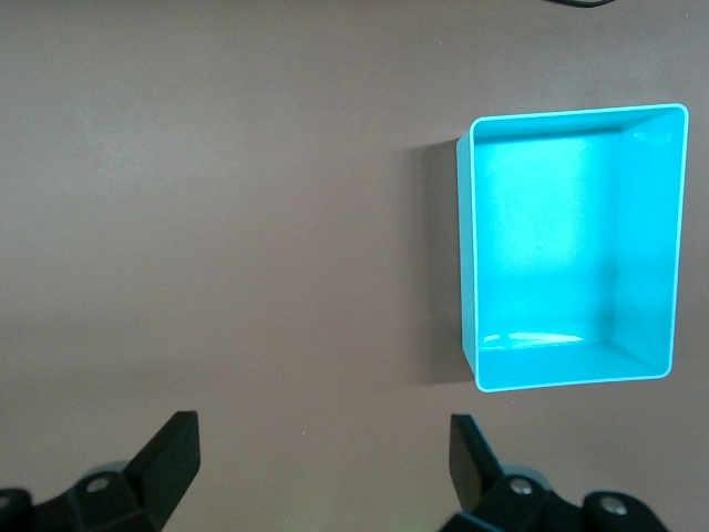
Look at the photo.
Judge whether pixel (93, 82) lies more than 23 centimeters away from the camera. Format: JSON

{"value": true}

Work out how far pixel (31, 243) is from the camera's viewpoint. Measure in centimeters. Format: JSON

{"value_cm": 58.4}

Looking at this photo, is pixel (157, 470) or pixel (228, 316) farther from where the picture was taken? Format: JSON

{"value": "pixel (228, 316)"}

